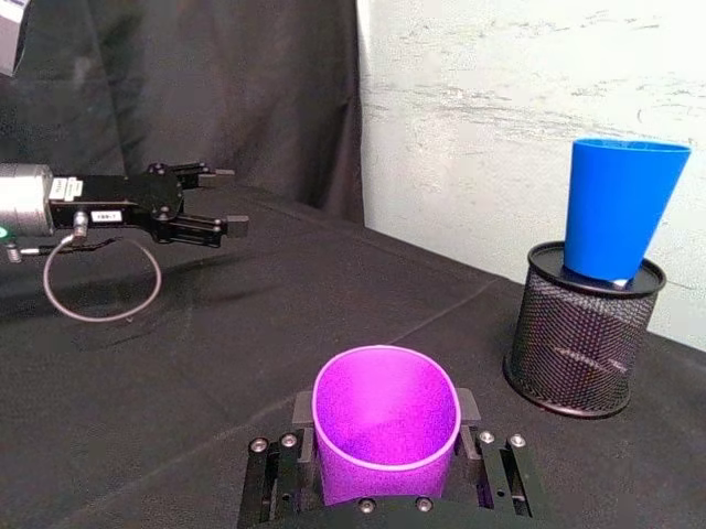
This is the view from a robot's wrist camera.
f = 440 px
**Say how far the point at (127, 432) is from the point at (590, 506). [meters]**
0.278 m

**Depth estimate for the point at (201, 418), please. [meters]**
0.290 m

**Estimate the camera's range to the point at (676, 226). [meters]**
0.580 m

**depth of the point at (127, 432)
[meters]**
0.277 m

**Compute the depth of the point at (494, 192) in camera coordinates. [meters]**
0.786 m

**Tell me: the point at (590, 506) or the point at (273, 364), which is nearer the camera?**
the point at (590, 506)

**Distance of the point at (521, 379) from the lens (meters)?**
0.319 m

